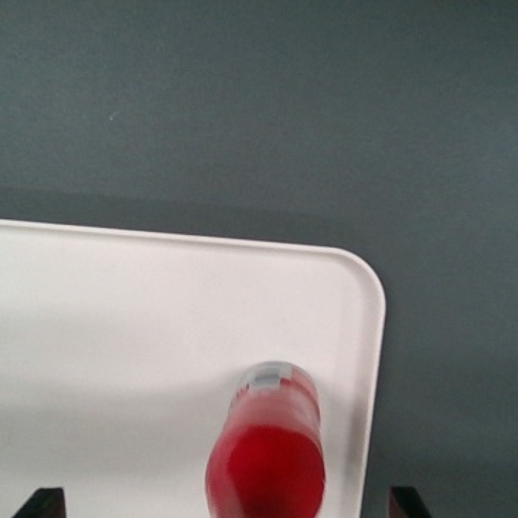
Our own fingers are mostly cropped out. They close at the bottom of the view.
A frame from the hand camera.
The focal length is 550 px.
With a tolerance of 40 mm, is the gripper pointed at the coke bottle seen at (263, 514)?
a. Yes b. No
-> a.
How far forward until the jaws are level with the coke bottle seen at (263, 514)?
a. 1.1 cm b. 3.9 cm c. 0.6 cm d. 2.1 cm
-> b.
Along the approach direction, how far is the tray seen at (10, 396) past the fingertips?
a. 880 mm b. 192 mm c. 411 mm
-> b.
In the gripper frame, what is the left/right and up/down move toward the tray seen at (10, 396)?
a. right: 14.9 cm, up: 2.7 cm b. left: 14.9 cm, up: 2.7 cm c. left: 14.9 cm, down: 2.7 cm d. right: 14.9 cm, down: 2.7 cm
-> c.
